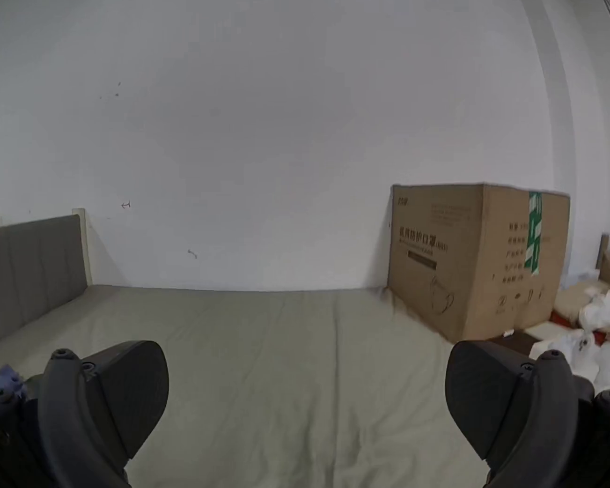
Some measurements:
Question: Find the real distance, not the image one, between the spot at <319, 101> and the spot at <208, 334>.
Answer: 41 inches.

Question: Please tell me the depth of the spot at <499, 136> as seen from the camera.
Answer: 47 inches.

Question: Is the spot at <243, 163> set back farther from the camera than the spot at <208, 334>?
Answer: Yes.

